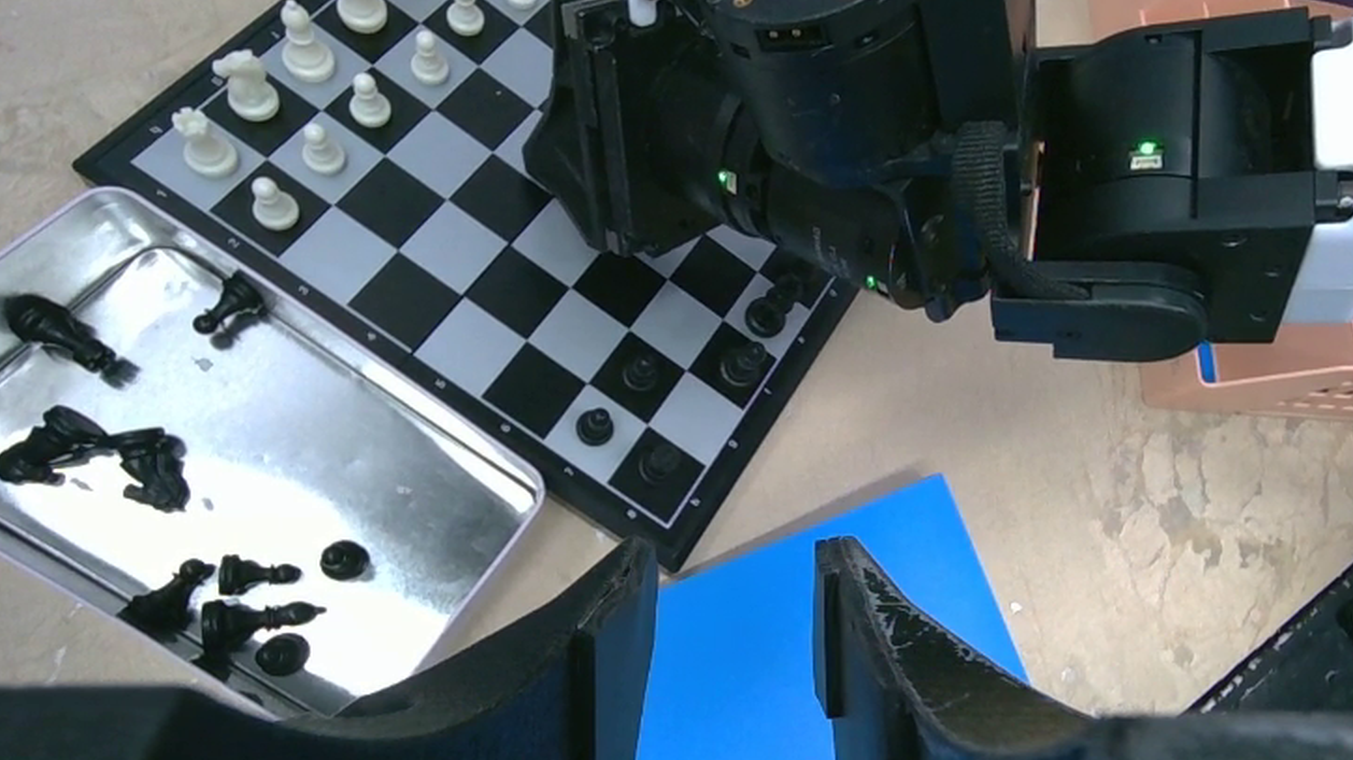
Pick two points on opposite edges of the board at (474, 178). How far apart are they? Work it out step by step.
Physical size ≈ 28.3 cm
Opposite edges: (249, 26), (792, 394)
Size in pixels = √((792 − 249)² + (394 − 26)²) = 656 px
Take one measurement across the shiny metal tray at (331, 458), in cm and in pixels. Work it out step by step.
Physical size ≈ 12.5 cm
Opposite edges: (114, 609), (311, 314)
Size in pixels = √((311 − 114)² + (609 − 314)²) = 355 px
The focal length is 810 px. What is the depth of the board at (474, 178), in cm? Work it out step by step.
Distance from the camera = focal length × physical size / size in pixels = 810 × 28.3 / 656 = 34.9 cm
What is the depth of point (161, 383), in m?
0.307
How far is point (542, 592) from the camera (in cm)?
33.7
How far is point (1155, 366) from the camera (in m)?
0.462
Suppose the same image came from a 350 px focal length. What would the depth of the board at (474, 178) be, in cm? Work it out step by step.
Distance from the camera = focal length × physical size / size in pixels = 350 × 28.3 / 656 = 15.1 cm
